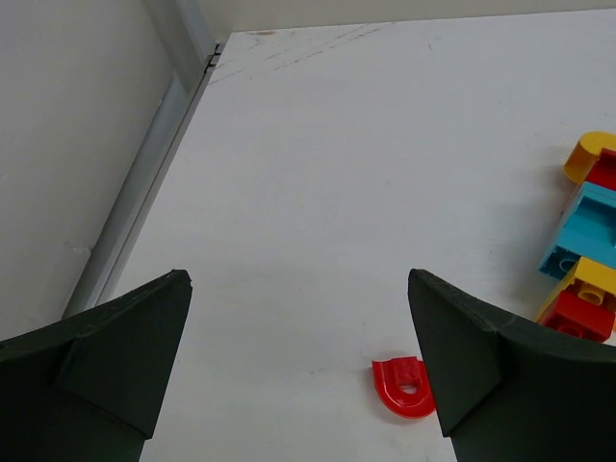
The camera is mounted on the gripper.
Range to the spot at pixel 372,313 (cm)? A rough figure will do. Number only.
Answer: 30
What's the straight distance from the spot at pixel 278,121 over to the spot at pixel 372,313 (cm)? A rough figure will do. Number only.
Answer: 26
in the picture how much farther away the spot at pixel 89,236 is than the spot at pixel 448,165
In cm, please. A rough figure will do. Number only.
Answer: 7
Need depth of the spot at pixel 278,121 from the camera. In cm, please. A rough figure will do. Number only.
Answer: 44
How much distance separates the camera from the spot at pixel 113,205 (cm)? A rough figure will do. Number only.
Answer: 48
So how far is the spot at pixel 258,73 from the spot at pixel 448,165 (cm)? A rough figure will do. Number only.
Answer: 28
Depth of the spot at pixel 258,73 from the viewer (cm)? A rough figure will do. Number only.
Answer: 50
